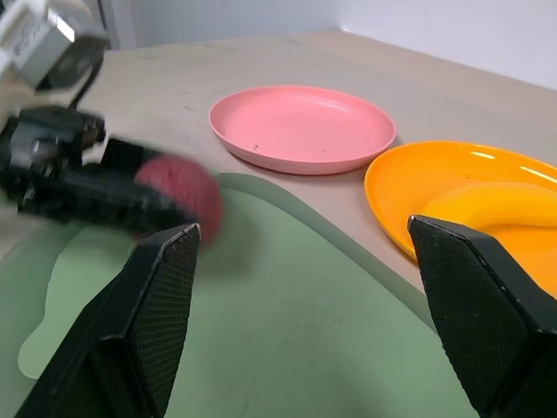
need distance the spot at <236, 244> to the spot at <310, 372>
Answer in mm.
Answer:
roughly 99 mm
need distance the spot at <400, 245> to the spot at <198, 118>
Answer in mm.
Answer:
roughly 272 mm
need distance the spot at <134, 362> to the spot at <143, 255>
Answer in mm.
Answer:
roughly 22 mm
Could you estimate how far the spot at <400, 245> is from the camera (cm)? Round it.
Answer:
roughly 24 cm
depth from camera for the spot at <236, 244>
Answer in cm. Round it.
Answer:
roughly 24 cm
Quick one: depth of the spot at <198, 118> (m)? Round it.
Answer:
roughly 0.40 m
